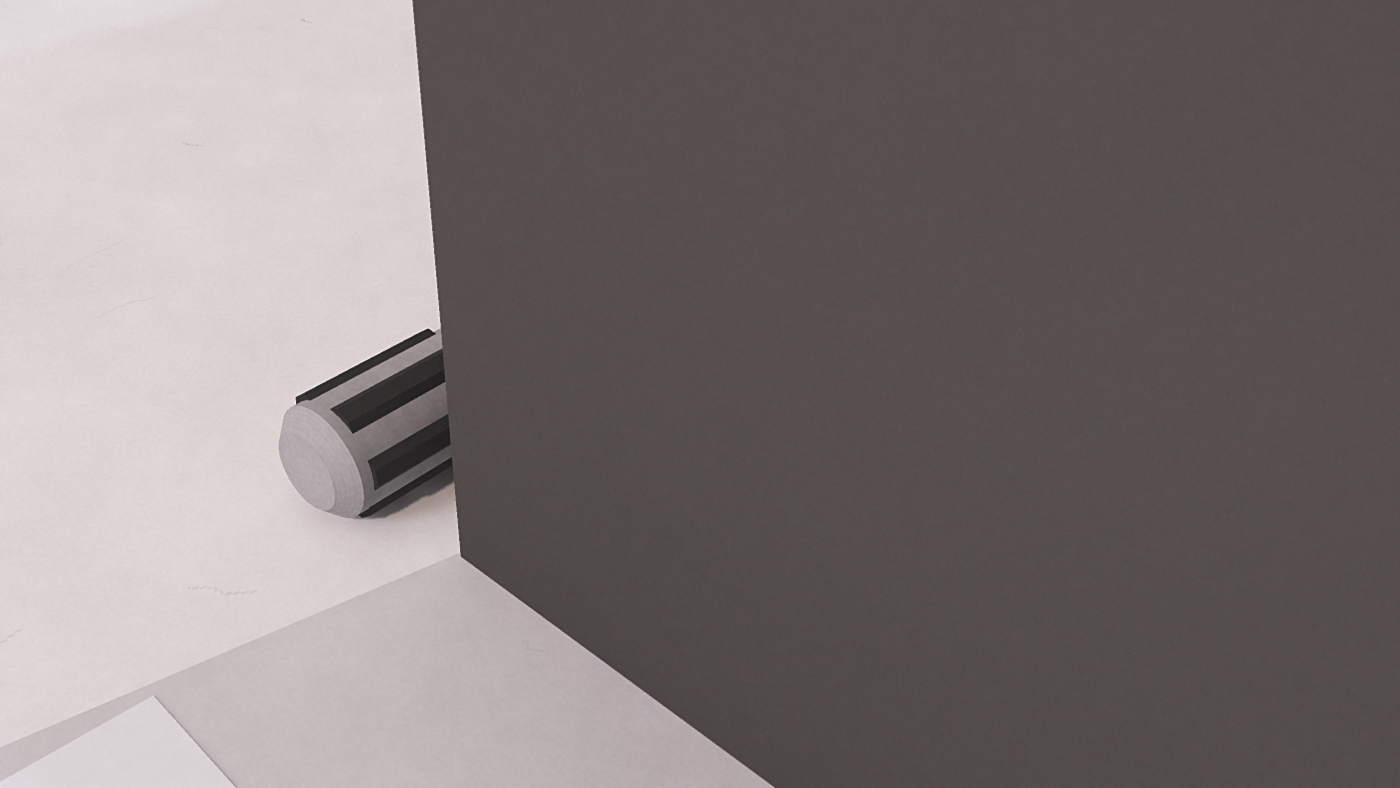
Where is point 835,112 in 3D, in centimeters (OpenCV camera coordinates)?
(1.2, -2.5, 12.0)

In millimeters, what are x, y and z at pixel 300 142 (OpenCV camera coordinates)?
(-95, -60, 323)

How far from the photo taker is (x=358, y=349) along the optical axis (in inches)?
9.99

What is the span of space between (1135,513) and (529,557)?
9.8 centimetres

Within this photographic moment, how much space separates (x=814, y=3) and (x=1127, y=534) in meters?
0.053

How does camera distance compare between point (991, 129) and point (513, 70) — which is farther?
point (513, 70)

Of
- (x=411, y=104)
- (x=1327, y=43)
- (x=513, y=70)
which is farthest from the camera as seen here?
(x=411, y=104)

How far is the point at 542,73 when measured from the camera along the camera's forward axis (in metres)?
0.145

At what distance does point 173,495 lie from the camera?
8.59 inches

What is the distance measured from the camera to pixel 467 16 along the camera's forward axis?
0.150m

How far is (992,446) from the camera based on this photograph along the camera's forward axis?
124mm

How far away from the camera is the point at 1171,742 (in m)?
0.124

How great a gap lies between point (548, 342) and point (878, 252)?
5.5 centimetres

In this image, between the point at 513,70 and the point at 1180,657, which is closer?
the point at 1180,657

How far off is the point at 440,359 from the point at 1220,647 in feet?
0.440

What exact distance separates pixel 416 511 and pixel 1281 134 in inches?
6.08

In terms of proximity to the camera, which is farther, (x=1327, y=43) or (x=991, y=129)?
(x=991, y=129)

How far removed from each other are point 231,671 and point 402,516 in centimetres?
4.0

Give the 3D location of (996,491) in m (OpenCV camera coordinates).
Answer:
(0.027, 0.009, 0.126)

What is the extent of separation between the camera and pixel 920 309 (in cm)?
12.3

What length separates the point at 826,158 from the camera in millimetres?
123

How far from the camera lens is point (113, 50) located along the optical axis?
0.364 metres

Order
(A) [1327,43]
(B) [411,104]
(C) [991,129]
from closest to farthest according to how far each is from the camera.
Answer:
(A) [1327,43]
(C) [991,129]
(B) [411,104]
